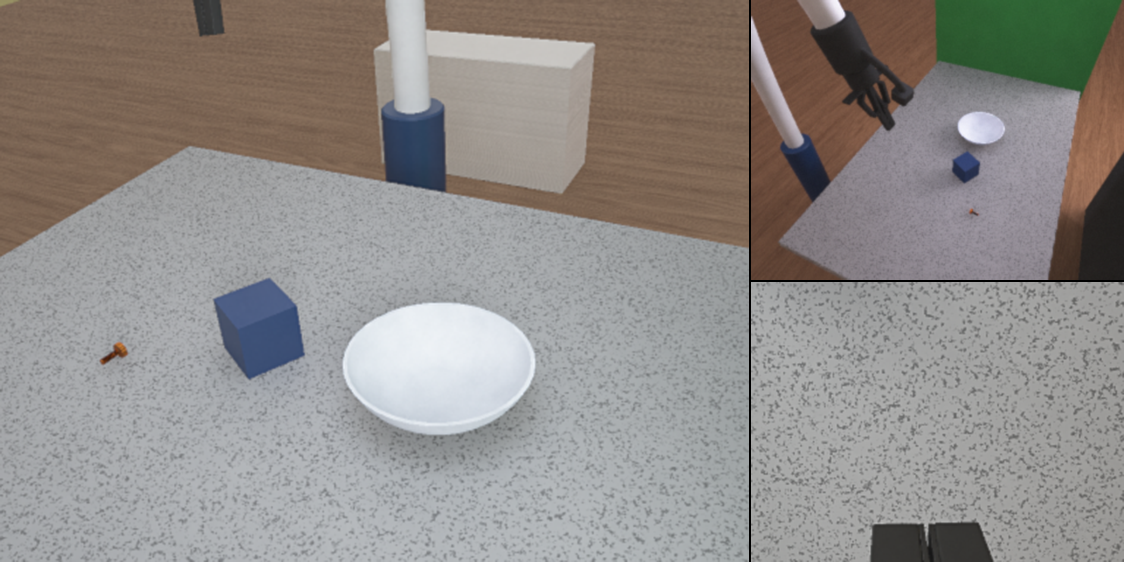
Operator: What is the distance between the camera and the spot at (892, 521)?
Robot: Its depth is about 356 mm.
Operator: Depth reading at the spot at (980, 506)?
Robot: The camera is 349 mm from the spot at (980, 506).
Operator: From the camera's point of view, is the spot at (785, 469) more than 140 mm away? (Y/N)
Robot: Y.
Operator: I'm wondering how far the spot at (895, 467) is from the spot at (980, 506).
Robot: My estimate is 62 mm.
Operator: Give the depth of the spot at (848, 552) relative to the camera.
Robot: 364 mm, roughly.
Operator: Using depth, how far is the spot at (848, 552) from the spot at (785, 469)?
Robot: 74 mm or so.
